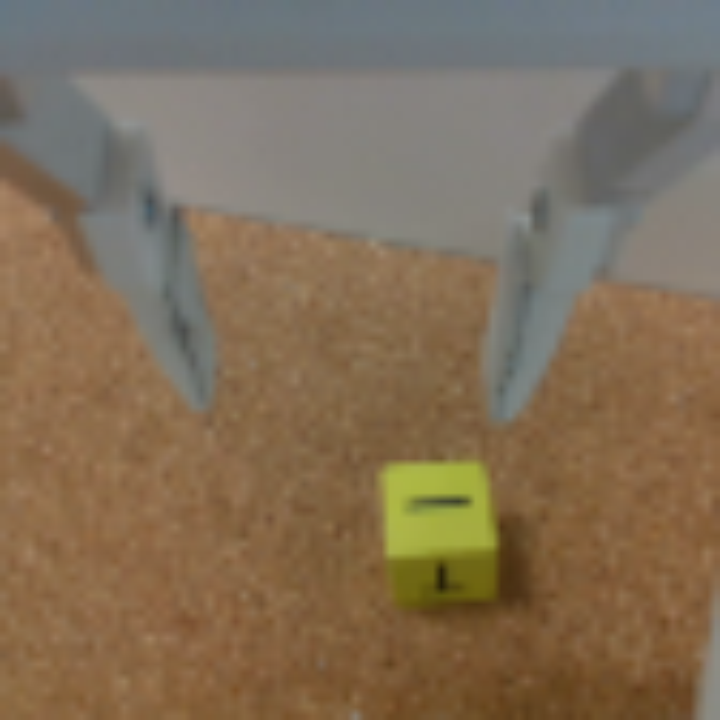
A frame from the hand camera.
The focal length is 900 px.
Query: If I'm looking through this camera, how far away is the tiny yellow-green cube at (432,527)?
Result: 27.2 centimeters
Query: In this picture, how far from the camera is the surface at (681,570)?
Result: 29.1 centimeters
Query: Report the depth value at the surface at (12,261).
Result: 40.6 centimeters
